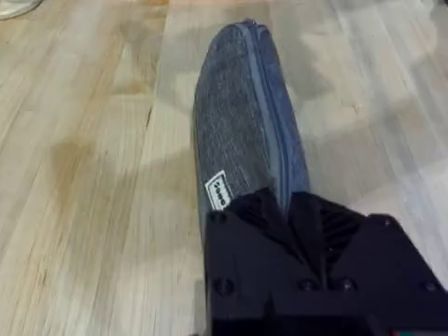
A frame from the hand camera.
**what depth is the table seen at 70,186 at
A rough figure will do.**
Around 0.29 m.

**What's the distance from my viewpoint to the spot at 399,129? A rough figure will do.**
Around 0.35 m.

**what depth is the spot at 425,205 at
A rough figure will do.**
Around 0.30 m.

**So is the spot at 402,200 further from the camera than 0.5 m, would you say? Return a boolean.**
False

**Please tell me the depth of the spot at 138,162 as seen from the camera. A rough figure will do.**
Around 0.31 m.

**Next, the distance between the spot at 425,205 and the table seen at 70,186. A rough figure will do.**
Around 0.30 m.

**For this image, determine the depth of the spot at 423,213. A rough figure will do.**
Around 0.29 m.

